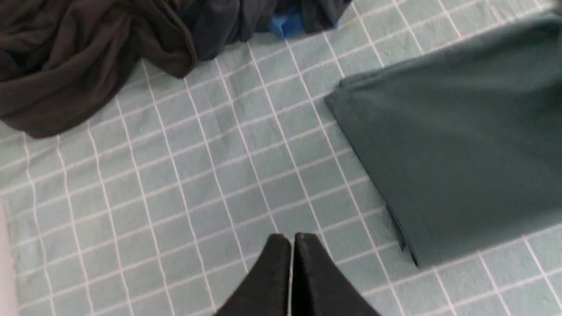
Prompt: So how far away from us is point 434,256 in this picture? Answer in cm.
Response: Approximately 40.0 centimetres.

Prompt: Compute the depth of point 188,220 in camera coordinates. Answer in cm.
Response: Approximately 46.7 centimetres.

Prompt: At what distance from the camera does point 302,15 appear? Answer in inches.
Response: Approximately 18.7 inches.

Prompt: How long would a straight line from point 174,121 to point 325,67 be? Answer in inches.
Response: Approximately 7.8 inches.

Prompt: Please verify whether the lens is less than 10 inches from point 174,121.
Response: No.

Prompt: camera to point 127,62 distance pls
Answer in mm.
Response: Approximately 510 millimetres.

